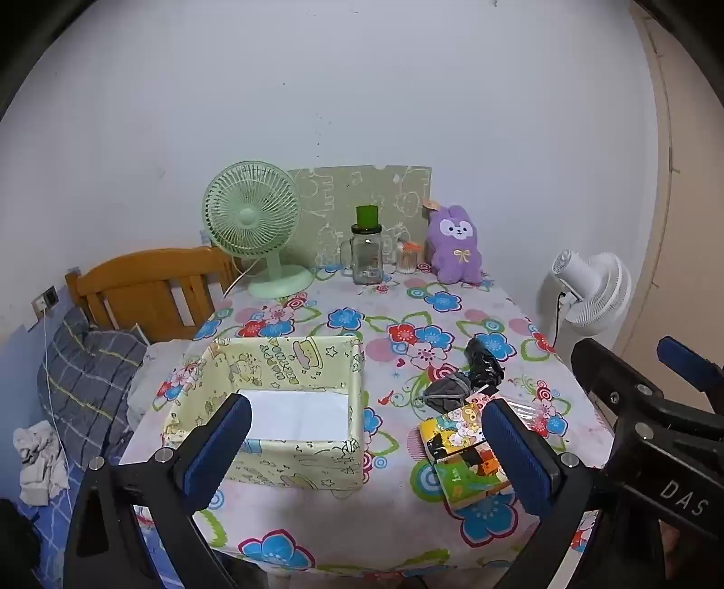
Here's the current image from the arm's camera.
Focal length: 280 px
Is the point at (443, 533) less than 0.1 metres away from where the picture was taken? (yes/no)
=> No
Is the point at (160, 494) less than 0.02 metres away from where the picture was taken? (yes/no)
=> No
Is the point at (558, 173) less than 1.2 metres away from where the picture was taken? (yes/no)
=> Yes
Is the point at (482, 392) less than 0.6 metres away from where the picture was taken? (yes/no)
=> Yes
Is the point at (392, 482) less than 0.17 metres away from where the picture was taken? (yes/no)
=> No
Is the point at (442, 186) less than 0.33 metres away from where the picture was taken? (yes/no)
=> No
